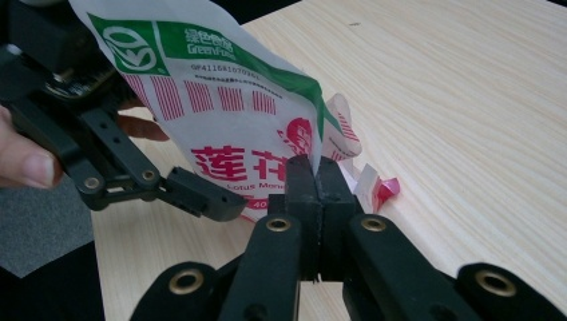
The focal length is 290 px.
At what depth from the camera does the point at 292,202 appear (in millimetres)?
79

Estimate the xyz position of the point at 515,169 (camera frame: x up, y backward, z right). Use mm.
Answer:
(-8, -244, 197)

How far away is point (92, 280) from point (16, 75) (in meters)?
0.275

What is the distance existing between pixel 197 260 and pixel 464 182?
0.230 m

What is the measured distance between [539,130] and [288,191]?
297 mm

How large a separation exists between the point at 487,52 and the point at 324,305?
335 mm

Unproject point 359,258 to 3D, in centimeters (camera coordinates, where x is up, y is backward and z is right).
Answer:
(-2.2, -6.6, 1.7)

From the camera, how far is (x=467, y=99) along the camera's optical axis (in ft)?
0.970

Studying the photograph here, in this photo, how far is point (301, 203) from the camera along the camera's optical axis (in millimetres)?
79

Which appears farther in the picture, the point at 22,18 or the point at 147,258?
the point at 147,258

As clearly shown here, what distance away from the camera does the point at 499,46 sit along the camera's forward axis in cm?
33.9

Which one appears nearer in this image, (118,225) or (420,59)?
(118,225)

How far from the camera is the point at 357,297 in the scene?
7.0 cm

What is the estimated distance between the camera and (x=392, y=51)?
35.7 centimetres

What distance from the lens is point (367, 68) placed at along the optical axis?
1.125ft

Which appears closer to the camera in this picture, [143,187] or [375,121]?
[143,187]

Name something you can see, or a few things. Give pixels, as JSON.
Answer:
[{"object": "torn pink strip", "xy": [381, 186]}]

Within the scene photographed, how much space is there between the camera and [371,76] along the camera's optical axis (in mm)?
334
